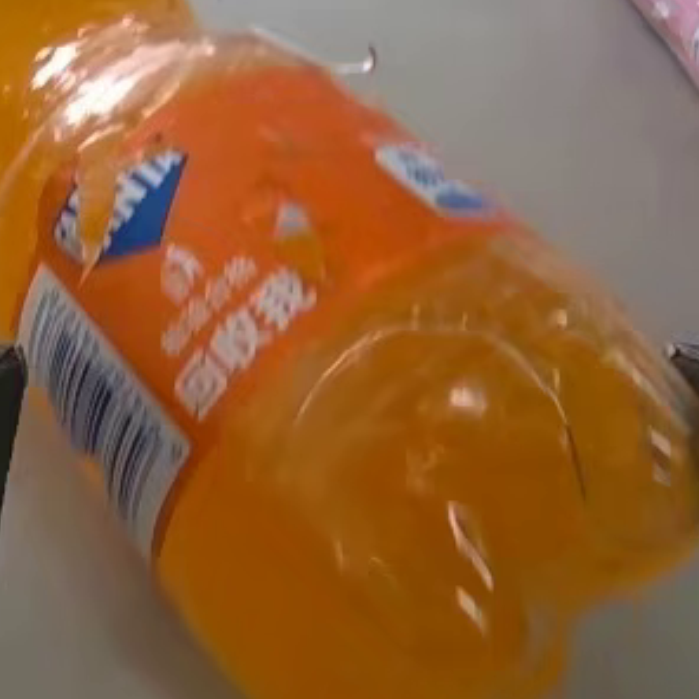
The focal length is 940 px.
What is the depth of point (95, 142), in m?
0.120
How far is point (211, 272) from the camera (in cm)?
10.1
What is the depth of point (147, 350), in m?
0.103
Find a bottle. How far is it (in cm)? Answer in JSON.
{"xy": [383, 442], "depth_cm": 8.5}
